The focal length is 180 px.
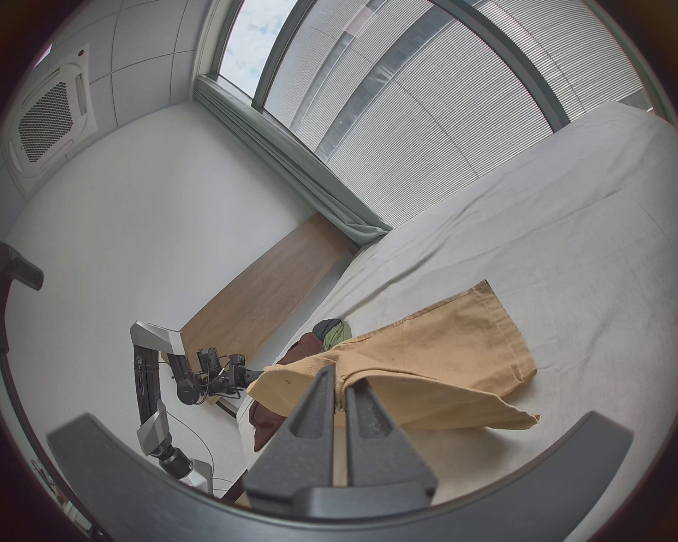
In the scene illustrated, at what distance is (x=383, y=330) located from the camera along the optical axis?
45.3 cm

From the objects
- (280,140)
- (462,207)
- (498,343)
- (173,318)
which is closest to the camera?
(498,343)

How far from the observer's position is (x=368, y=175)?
3.826ft

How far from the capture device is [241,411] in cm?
69.2

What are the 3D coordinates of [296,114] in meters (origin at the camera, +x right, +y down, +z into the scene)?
(-0.326, -1.225, 1.142)

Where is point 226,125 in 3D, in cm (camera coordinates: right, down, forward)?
(-105.3, -138.8, 127.5)

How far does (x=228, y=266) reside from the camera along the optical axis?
3.379 feet

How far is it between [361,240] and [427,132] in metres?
0.857

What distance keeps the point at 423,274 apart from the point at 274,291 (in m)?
0.875

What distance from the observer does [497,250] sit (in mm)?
343

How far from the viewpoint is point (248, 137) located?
4.088 ft

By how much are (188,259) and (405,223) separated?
1400 millimetres

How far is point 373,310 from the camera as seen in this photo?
60.3cm

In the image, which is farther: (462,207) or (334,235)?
(334,235)

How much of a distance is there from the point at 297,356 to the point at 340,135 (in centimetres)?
133.9

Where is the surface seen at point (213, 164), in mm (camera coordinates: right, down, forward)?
(-989, -850, 1152)

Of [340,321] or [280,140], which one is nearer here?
[340,321]

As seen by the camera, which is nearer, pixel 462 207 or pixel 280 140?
pixel 462 207

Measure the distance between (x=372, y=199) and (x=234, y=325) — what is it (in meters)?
1.213

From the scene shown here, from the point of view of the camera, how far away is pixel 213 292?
942mm

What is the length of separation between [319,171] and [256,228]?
0.598 m

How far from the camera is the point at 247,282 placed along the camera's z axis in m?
1.038

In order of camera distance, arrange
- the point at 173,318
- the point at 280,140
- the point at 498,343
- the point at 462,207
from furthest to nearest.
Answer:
the point at 280,140, the point at 173,318, the point at 462,207, the point at 498,343
